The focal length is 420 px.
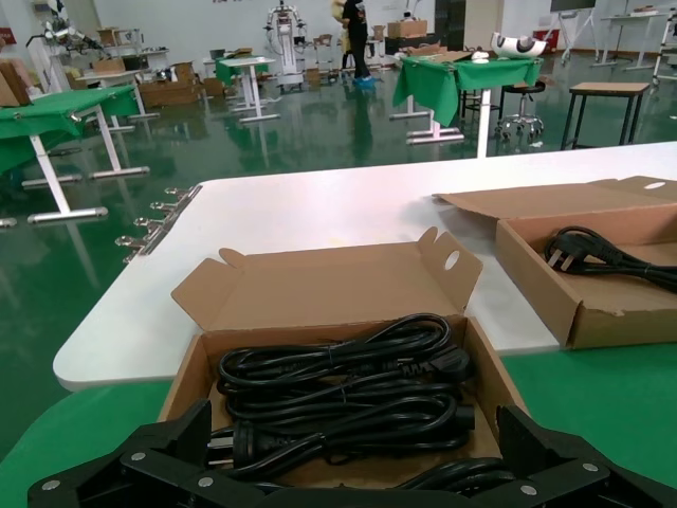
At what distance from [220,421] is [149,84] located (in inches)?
263.80

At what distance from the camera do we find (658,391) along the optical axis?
1.072 feet

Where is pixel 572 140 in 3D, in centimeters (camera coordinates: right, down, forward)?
(186.7, -87.5, 323.6)

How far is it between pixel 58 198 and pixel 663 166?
131.11 inches

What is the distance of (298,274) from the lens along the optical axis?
1.612 feet

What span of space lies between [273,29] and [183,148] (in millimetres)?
3137

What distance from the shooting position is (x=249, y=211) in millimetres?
698

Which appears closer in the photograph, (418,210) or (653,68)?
(418,210)

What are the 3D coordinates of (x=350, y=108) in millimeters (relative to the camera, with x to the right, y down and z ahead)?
(195, -1847, 5355)

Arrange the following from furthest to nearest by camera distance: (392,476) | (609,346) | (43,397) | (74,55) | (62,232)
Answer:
(74,55), (62,232), (43,397), (609,346), (392,476)

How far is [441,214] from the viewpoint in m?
0.627

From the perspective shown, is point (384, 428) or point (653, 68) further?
point (653, 68)

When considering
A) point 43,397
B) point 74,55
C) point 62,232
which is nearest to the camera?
point 43,397

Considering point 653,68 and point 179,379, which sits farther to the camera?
point 653,68

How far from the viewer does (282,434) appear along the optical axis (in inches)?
11.66

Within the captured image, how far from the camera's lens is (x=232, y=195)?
771 millimetres

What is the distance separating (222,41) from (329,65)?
1.705 metres

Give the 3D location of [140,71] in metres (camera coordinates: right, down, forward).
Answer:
(-2.605, -2.400, 5.481)

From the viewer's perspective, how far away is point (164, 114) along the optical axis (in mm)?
6051

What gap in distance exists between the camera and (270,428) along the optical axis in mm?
300

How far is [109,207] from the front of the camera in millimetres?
3055

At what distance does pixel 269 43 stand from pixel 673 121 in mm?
5395

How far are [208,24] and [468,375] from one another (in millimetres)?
7285
